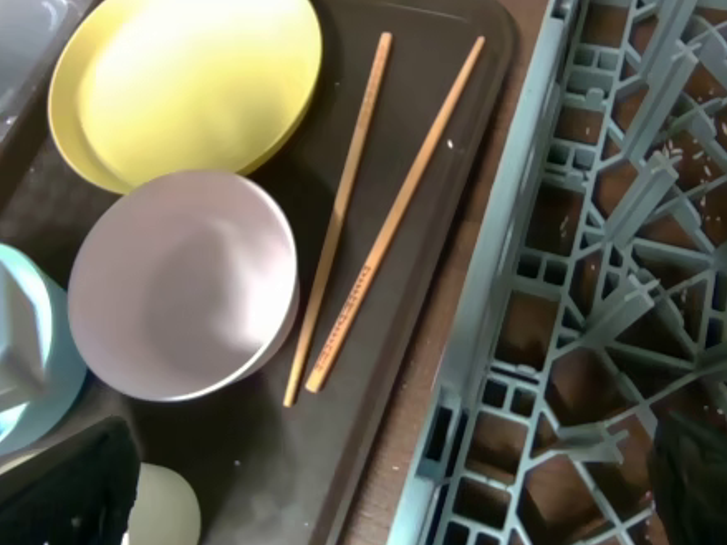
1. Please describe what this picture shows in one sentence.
The picture shows a dark tray holding a pair of wooden chopsticks and several pastel-coloured dishes, beside a grey-blue plastic rack on a brown surface.
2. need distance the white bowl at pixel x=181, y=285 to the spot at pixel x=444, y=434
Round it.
Around 19 cm.
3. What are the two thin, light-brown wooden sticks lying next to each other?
They are a pair of chopsticks.
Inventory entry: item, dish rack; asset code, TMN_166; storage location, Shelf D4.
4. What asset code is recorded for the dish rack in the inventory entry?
The recorded asset code is TMN_166.
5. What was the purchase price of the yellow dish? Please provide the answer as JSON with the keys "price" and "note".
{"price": null, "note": "The purchase price cannot be determined from the photo."}
